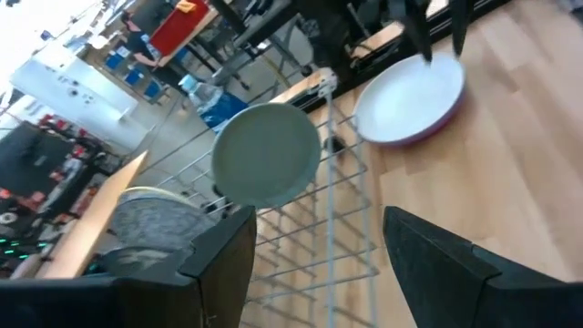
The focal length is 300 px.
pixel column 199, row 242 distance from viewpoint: 2.9 in
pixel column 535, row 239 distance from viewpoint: 12.0 in
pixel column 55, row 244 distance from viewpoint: 83.9 in
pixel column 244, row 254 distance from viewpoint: 3.5 in
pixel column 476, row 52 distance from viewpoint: 19.7 in
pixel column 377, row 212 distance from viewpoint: 17.7 in
